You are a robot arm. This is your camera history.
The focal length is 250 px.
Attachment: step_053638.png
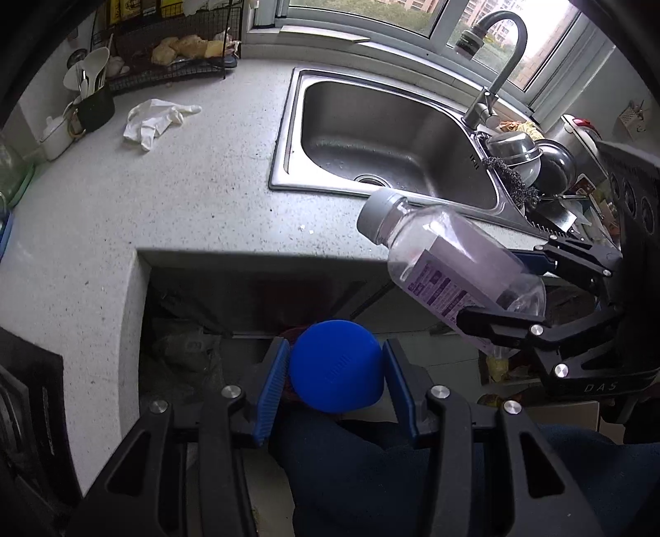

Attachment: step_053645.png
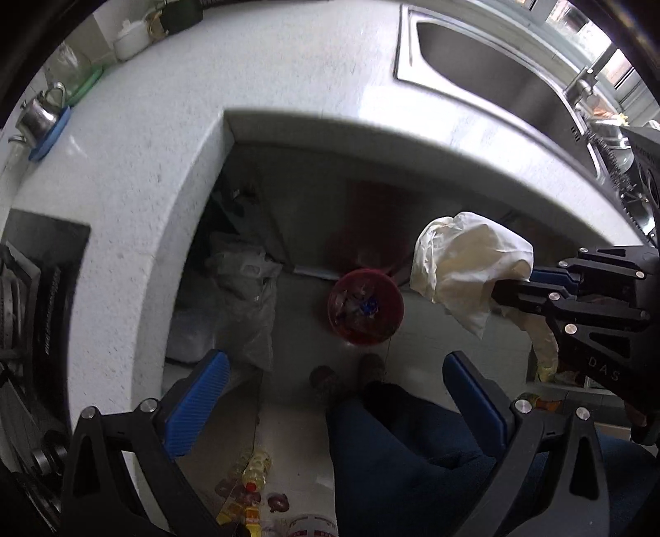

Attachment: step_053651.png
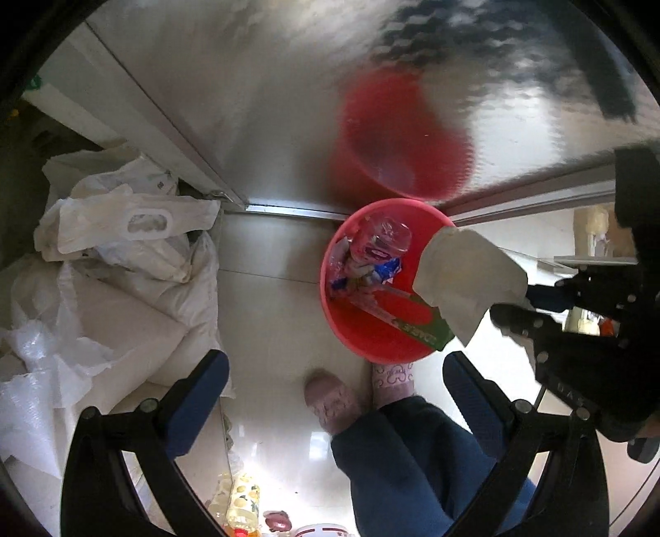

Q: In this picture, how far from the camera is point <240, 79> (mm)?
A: About 95 mm.
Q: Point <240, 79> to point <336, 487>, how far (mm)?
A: About 772 mm.
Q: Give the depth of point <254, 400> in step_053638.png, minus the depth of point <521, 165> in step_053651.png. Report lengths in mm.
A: -75 mm.
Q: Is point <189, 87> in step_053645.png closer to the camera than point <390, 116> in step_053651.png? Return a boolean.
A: False
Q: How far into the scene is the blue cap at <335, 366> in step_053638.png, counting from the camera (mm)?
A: About 105 mm.
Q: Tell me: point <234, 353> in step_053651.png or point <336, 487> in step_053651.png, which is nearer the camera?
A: Point <234, 353> in step_053651.png.
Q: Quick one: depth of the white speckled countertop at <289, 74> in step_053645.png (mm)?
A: About 177 mm.
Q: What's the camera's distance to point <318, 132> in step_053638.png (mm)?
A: About 554 mm.
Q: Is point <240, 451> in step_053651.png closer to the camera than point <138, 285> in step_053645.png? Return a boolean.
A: False
